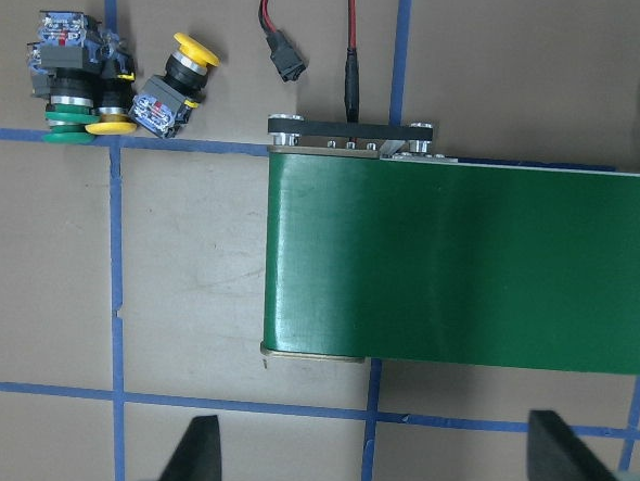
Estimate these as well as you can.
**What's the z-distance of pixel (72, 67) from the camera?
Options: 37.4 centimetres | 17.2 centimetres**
37.4 centimetres

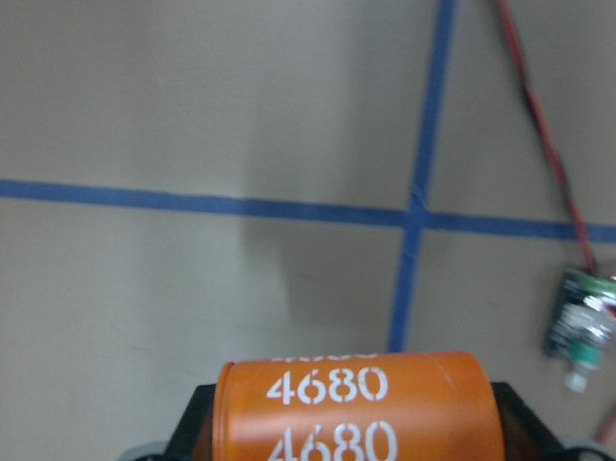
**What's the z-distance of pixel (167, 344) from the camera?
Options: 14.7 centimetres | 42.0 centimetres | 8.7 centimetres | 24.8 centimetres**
24.8 centimetres

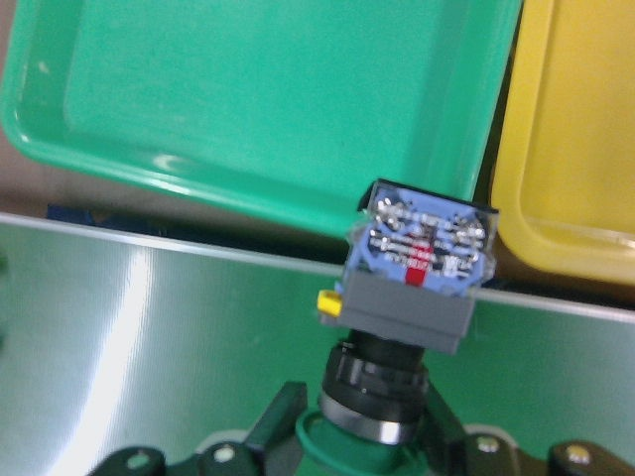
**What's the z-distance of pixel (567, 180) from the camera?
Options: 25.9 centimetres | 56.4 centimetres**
25.9 centimetres

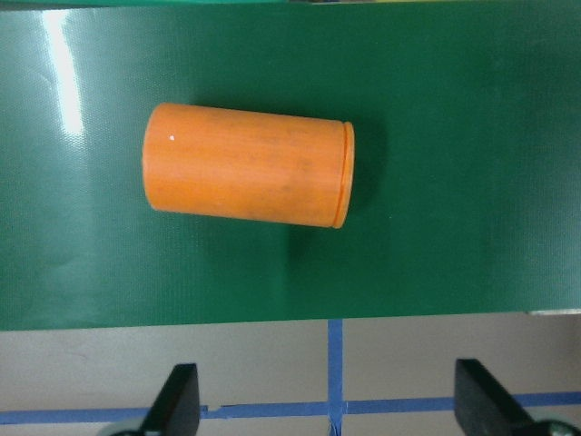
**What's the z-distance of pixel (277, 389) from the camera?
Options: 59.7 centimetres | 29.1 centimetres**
29.1 centimetres

